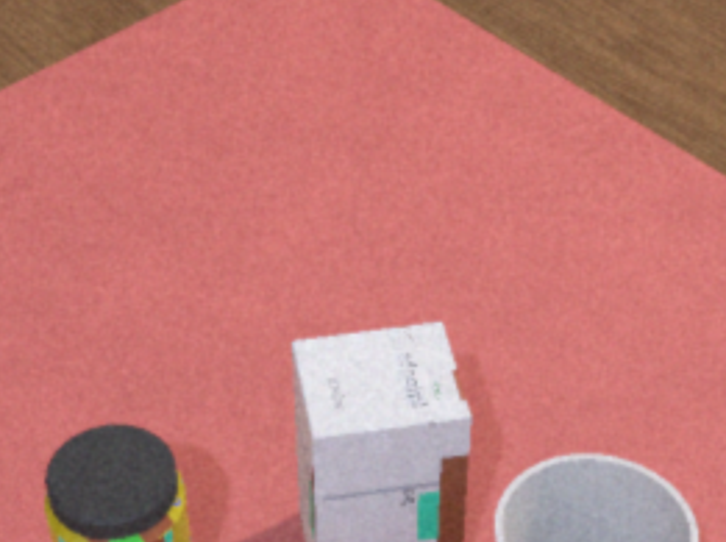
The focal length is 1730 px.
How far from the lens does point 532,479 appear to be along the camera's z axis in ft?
2.67

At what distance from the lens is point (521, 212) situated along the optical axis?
108.8 cm

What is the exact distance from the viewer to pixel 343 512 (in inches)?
32.33

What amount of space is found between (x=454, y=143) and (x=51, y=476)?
0.44 meters

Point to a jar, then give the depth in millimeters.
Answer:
(121,540), 784 millimeters

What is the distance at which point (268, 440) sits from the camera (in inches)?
37.46

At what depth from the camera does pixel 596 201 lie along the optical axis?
1095mm

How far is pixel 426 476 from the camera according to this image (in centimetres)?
81.4

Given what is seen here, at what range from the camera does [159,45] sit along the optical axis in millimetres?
1220

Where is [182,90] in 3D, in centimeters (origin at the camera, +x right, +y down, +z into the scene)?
(-12.4, -12.4, 118.2)

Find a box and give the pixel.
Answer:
[382,462]

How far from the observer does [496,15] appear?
241.6 centimetres

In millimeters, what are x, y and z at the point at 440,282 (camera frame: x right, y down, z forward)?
(46, 7, 1043)
